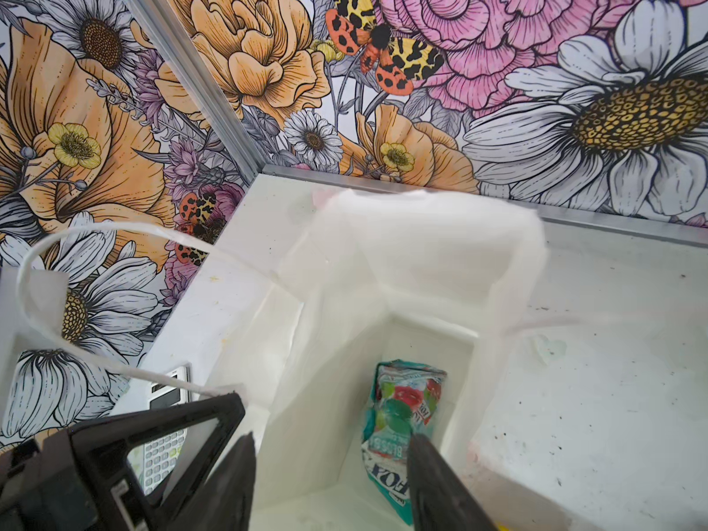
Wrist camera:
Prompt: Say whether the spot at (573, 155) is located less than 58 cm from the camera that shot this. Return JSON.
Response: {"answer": true}

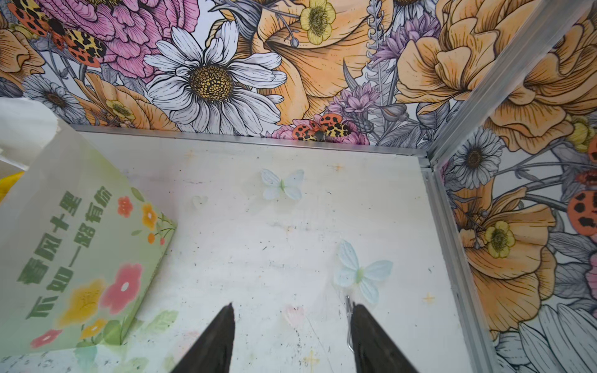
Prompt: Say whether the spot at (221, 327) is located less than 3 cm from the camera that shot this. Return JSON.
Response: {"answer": false}

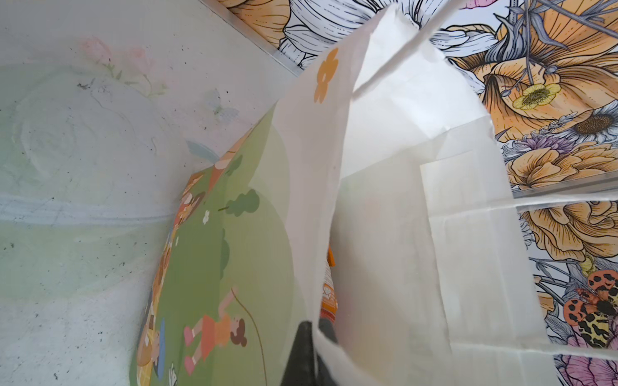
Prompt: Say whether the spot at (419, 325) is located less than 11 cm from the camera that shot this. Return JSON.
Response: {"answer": false}

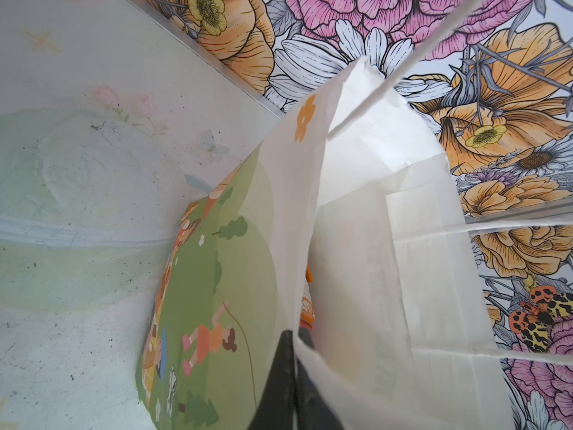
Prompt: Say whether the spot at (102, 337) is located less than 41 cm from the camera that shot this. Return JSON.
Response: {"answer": true}

